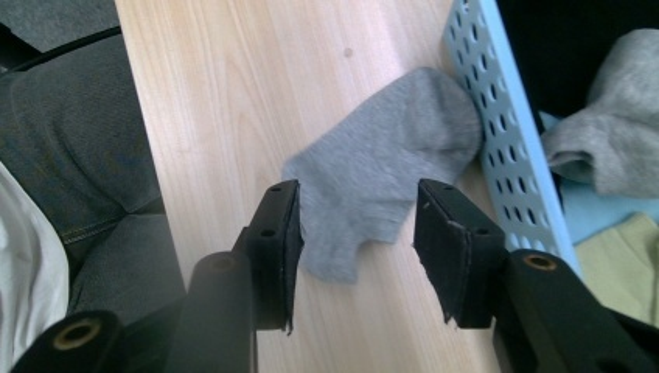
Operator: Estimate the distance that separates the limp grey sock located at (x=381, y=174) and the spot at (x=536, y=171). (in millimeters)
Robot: Roughly 94 mm.
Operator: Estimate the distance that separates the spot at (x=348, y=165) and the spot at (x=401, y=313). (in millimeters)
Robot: Roughly 98 mm.
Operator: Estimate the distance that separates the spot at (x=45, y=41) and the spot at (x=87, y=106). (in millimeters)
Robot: Roughly 1075 mm.
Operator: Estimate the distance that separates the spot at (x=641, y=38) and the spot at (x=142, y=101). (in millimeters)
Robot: Roughly 294 mm.
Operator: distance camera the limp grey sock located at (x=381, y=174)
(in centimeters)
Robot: The limp grey sock located at (x=381, y=174) sits about 20.6 cm away.
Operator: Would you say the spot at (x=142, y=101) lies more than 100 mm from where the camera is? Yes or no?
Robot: yes
